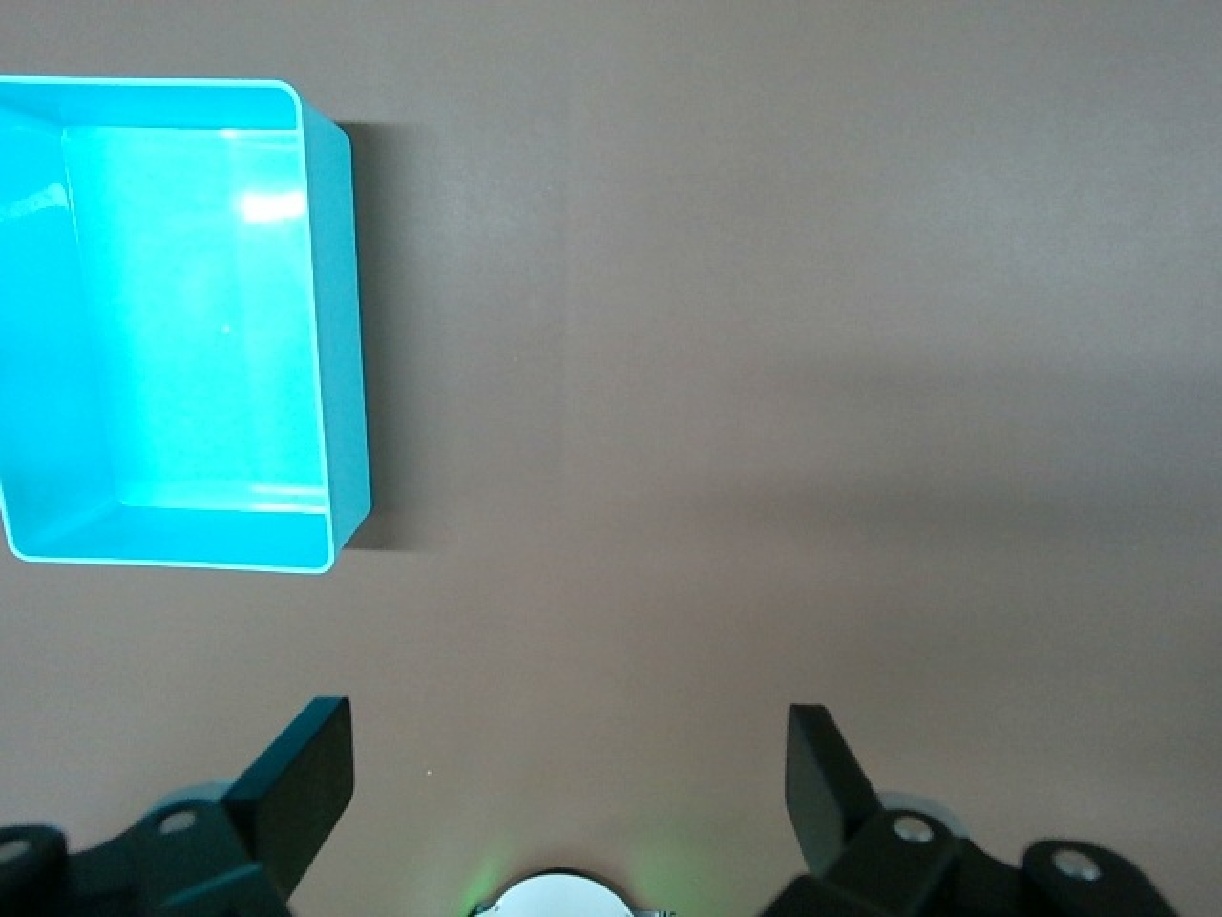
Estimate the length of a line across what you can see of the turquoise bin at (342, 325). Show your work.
True size ≈ 32.8 cm
Edge pixels: (186, 81), (186, 566)
Size in pixels = 566 - 81 = 485 px
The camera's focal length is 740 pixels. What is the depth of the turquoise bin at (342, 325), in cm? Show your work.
Depth = focal length × true size / size in pixels = 740 × 32.8 / 485 = 50.0 cm
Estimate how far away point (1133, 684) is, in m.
0.625
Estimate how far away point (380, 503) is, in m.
0.614
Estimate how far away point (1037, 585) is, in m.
0.608
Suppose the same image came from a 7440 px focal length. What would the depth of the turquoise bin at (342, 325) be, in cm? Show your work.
Depth = focal length × true size / size in pixels = 7440 × 32.8 / 485 = 503.2 cm
